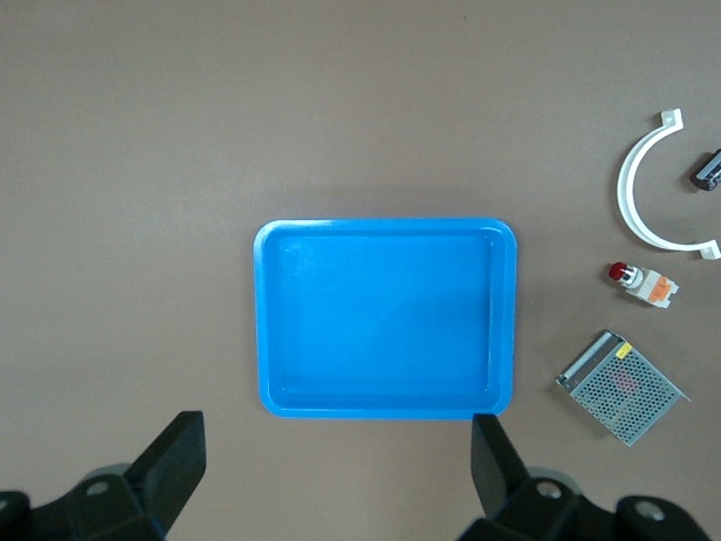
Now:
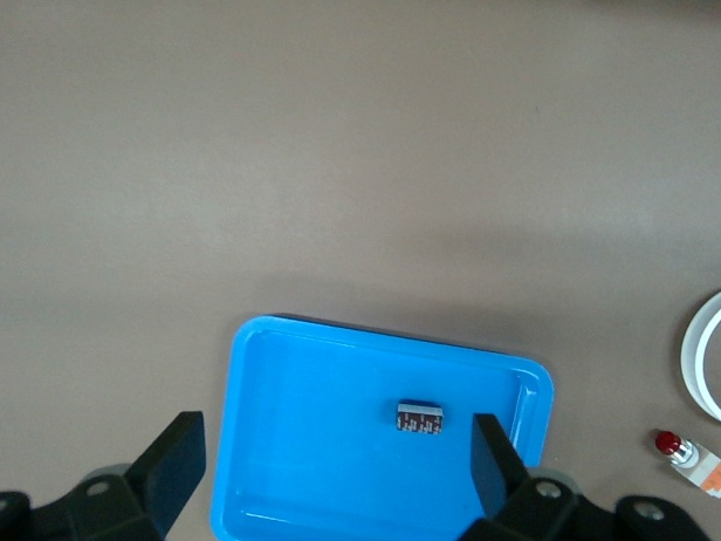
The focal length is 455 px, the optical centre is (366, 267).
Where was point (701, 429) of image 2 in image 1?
[644, 256]
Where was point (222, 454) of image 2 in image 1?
[261, 341]
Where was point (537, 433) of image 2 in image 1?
[509, 278]
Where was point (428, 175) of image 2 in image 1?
[386, 87]
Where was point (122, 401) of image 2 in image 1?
[173, 316]
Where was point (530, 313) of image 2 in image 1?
[488, 185]
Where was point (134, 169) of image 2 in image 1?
[151, 125]
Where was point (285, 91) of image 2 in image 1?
[260, 40]
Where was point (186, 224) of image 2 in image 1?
[200, 162]
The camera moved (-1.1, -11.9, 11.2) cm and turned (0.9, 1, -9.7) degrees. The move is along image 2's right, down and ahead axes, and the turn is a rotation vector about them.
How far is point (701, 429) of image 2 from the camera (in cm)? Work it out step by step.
Match in image 1: (644, 256)
Lens distortion: small
With the camera's turn undone = (644, 256) rotated by (-0.9, -1, 9.7) degrees = (631, 309)
Shift in y = 309 - 429 = -120 px
Pixels from centre = 309 - 267 = 42 px
Depth = (focal length * move down - pixels from centre * move ahead) / shift = (455 * (-11.9) - 42 * 11.2) / (-120) = (-5414.5 - 470.4) / (-120) = -5884.9 / (-120) = 49.0 cm
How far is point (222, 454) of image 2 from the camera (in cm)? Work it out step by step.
Match in image 1: (261, 341)
Lens distortion: small
With the camera's turn undone = (261, 341) rotated by (-0.9, -1, 9.7) degrees = (241, 329)
Shift in y = 329 - 454 = -125 px
Pixels from centre = 329 - 267 = 62 px
Depth = (focal length * move down - pixels from centre * move ahead) / shift = (455 * (-11.9) - 62 * 11.2) / (-125) = (-5414.5 - 694.4) / (-125) = -6108.9 / (-125) = 48.9 cm
